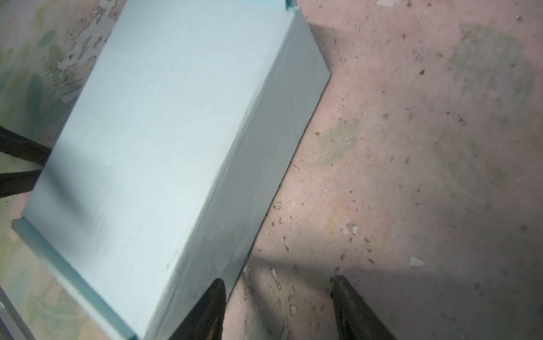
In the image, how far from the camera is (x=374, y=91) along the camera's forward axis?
10.7 centimetres

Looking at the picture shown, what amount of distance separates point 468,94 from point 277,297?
138 mm

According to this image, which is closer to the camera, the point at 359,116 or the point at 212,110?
the point at 212,110

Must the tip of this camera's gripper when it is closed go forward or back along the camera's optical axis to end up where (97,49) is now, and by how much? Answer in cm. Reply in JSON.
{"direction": "forward", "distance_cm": 8.2}

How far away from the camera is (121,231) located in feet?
0.281

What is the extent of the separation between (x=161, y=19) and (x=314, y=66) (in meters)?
0.084

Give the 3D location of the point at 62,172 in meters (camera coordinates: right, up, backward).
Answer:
(-0.113, 0.003, -0.102)

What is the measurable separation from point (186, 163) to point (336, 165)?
0.249 ft

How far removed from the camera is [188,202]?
8.0 centimetres

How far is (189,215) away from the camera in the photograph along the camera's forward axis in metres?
0.078

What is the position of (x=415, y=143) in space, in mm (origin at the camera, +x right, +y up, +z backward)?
(72, 16, -98)

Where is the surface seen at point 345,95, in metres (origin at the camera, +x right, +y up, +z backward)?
(0.040, 0.044, -0.111)

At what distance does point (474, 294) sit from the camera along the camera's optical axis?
0.084 m

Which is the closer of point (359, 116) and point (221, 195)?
point (221, 195)

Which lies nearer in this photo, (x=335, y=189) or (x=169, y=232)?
(x=169, y=232)

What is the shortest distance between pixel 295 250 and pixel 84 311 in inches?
6.31

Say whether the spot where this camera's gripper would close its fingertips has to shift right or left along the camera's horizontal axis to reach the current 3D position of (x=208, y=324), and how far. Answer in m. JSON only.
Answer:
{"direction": "left", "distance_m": 0.025}

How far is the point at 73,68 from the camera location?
0.181 meters

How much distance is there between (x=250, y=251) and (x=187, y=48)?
0.104 metres

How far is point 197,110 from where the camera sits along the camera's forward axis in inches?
3.39

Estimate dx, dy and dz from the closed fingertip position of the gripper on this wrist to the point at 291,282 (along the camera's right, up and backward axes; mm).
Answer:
(9, -2, -9)

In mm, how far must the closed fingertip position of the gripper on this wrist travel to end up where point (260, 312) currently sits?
23

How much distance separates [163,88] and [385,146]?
11.6 centimetres

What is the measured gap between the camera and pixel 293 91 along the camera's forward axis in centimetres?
9.4

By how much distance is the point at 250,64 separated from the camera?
0.083 m
